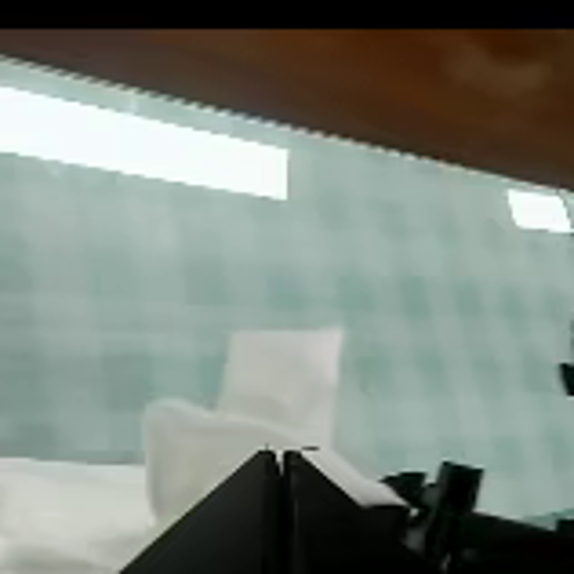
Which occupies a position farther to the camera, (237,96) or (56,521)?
(237,96)

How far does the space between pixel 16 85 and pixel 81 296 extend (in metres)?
0.157

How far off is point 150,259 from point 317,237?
17.3 centimetres

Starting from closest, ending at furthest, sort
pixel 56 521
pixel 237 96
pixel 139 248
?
pixel 56 521, pixel 139 248, pixel 237 96

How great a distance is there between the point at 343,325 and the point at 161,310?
174 millimetres

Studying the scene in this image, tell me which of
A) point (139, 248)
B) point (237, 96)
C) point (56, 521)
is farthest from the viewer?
point (237, 96)

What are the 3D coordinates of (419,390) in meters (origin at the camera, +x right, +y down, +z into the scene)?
(0.114, 0.089, 0.747)

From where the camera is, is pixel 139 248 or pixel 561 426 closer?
pixel 139 248

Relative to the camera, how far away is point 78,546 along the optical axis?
504 mm

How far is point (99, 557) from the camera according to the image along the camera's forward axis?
1.672 ft

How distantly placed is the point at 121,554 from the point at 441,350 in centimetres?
37.4

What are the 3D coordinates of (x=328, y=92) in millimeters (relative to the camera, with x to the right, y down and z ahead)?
(38, -178, 815)

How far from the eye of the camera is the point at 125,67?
0.678 meters

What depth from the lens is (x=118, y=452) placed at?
0.545 metres

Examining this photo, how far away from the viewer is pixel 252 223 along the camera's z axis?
0.700 metres

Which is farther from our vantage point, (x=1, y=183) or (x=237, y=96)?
(x=237, y=96)

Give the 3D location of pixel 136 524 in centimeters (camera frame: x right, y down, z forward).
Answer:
(-9.3, 14.7, 53.3)

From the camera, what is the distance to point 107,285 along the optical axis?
59.1cm

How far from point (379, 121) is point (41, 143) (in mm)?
385

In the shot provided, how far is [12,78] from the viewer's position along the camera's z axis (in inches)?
24.07

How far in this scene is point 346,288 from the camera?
0.740 meters

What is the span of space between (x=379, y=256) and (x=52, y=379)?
34.6 centimetres

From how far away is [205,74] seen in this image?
73.9 cm
